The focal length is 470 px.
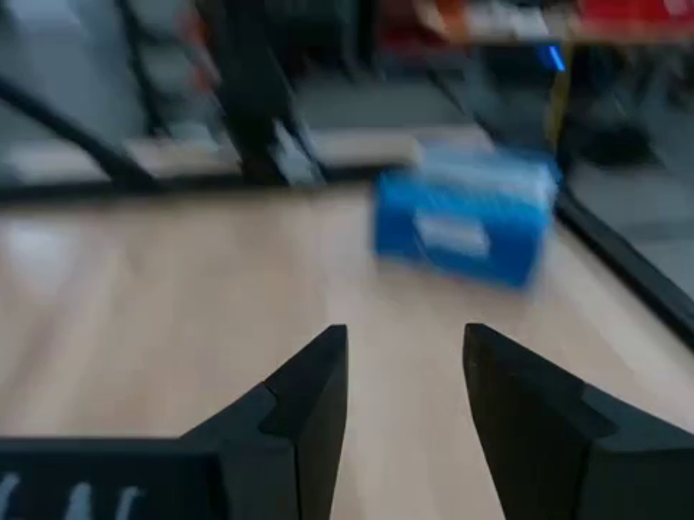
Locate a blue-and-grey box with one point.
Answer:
(467, 217)

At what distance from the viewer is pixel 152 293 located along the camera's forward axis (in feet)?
1.428

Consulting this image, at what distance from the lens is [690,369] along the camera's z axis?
0.360 metres

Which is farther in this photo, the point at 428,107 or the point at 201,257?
the point at 428,107

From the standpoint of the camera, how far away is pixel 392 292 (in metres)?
0.439

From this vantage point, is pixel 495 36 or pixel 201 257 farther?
pixel 495 36

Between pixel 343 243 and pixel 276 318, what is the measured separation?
0.438 feet

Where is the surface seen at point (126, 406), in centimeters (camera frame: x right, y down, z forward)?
(-15.7, 10.5, 33.3)

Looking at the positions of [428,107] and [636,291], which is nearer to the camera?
[636,291]

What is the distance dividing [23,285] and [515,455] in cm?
49.7

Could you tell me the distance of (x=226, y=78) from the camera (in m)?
0.523

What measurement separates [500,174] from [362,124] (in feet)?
8.533

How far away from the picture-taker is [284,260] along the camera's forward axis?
48.0 cm

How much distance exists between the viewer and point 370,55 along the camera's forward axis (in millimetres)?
3402

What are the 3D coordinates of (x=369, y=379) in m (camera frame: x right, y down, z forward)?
(0.017, 0.091, 0.354)

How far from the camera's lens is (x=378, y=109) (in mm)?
3265

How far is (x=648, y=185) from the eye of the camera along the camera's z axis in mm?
2354

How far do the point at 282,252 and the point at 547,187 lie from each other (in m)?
0.284
